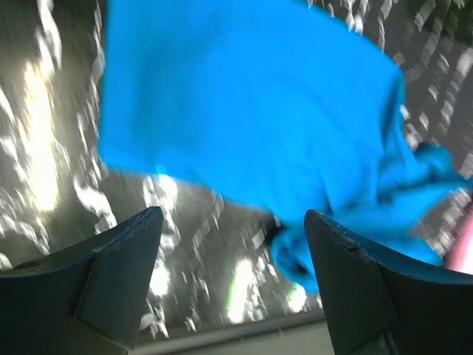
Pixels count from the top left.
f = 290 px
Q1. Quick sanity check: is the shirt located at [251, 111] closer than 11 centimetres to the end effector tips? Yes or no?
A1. no

